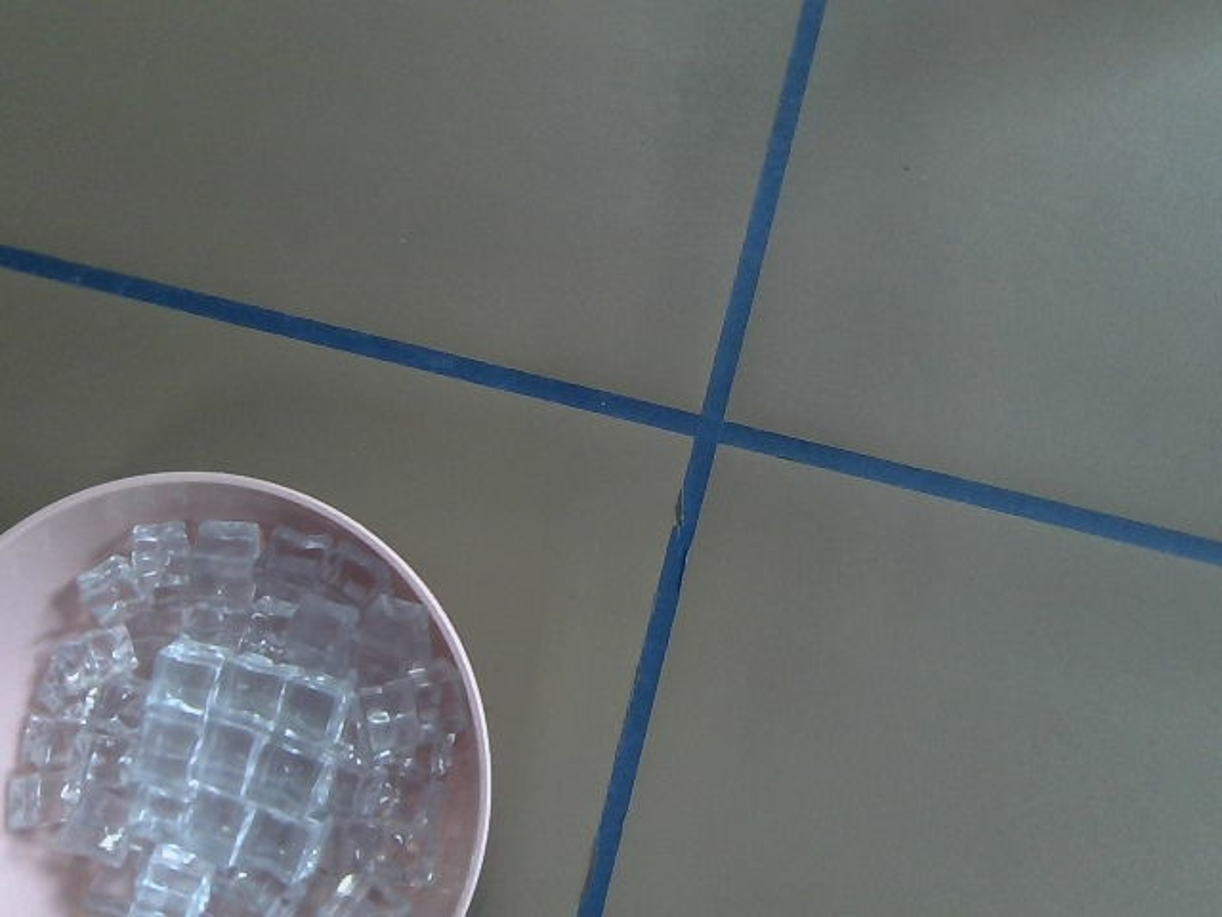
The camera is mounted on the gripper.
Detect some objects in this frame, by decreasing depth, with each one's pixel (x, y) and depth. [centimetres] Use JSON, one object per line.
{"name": "clear plastic cube", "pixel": [354, 574], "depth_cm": 33.4}
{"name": "clear plastic cube", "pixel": [319, 633], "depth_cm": 33.2}
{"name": "clear plastic cube", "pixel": [46, 742], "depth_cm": 33.2}
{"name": "clear plastic cube", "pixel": [155, 547], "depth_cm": 33.2}
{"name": "clear plastic cube", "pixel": [107, 591], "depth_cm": 33.1}
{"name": "clear plastic cube", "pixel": [44, 797], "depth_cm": 32.9}
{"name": "clear plastic cube", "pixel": [394, 635], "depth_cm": 32.9}
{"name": "clear plastic cube", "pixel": [394, 725], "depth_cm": 32.8}
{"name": "clear plastic cube", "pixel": [96, 828], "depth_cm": 32.7}
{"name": "clear plastic cube", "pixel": [249, 684], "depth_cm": 32.6}
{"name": "clear plastic cube", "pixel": [186, 673], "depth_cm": 32.6}
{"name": "clear plastic cube", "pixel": [314, 707], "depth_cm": 32.6}
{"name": "clear plastic cube", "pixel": [168, 738], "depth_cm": 32.5}
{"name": "clear plastic cube", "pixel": [155, 812], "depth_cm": 32.4}
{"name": "clear plastic cube", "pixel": [294, 780], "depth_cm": 32.4}
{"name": "clear plastic cube", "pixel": [226, 757], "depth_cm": 32.3}
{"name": "clear plastic cube", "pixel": [214, 824], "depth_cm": 32.1}
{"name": "clear plastic cube", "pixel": [273, 843], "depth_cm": 32.1}
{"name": "pink bowl", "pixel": [41, 556], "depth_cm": 30.9}

